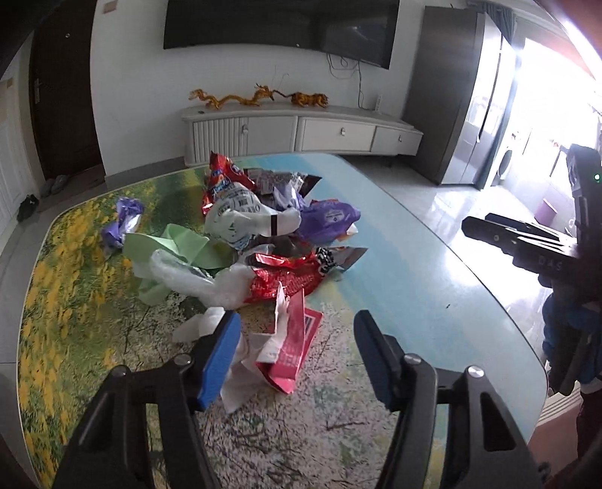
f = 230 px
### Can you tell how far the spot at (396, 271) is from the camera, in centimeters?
That's 24.1 centimeters.

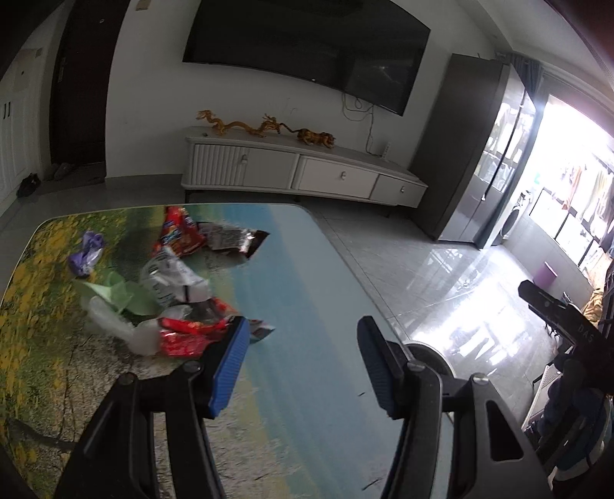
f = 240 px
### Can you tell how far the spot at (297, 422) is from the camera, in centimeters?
That's 18.0 centimeters.

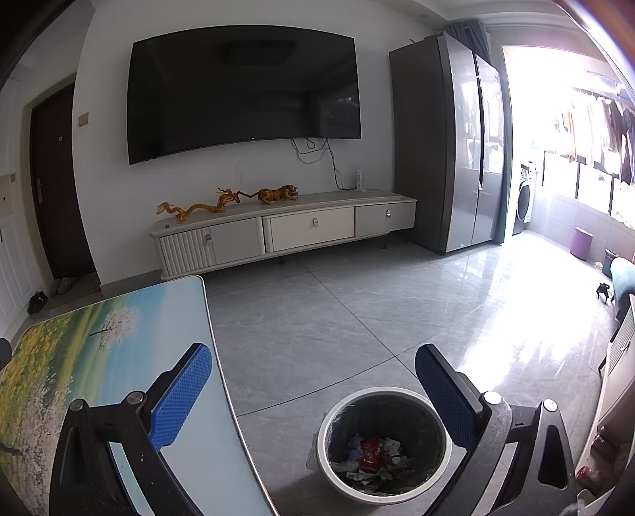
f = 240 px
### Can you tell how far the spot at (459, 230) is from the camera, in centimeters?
That's 162.5 centimeters.

